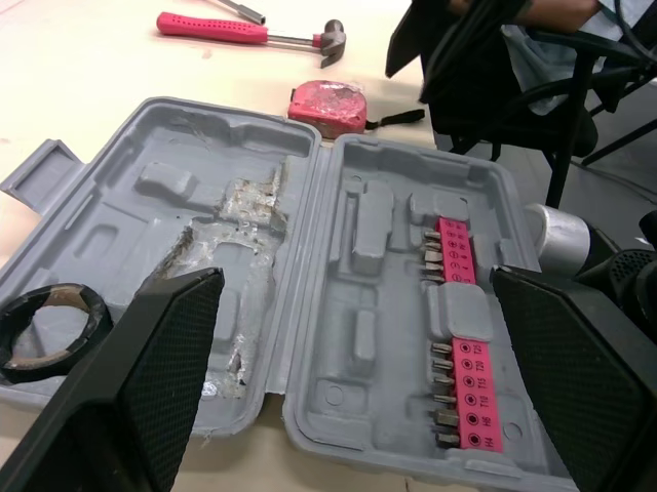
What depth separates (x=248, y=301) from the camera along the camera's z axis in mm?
191

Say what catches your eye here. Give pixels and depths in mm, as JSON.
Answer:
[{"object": "pink bit strip", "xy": [459, 343], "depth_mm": 179}]

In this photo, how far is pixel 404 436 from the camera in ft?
0.522

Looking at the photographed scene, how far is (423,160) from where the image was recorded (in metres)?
0.262

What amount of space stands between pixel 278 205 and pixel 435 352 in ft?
0.373

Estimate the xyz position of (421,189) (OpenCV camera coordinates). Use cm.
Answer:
(6.2, -3.6, 26.2)

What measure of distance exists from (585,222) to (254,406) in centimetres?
34.4

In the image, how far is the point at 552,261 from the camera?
341mm

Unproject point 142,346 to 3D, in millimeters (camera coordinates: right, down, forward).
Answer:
(-29, 16, 62)

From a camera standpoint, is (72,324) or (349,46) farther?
(349,46)

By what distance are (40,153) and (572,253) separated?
1.260 feet

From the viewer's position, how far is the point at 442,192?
0.865ft

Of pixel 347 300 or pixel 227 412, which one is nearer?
pixel 227 412

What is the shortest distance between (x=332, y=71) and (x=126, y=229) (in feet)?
0.803

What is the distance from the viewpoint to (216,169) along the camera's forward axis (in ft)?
0.807

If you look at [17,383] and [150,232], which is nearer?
[17,383]

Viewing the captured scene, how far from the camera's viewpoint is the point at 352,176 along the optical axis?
0.256 m

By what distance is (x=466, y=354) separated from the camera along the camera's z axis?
17.5cm
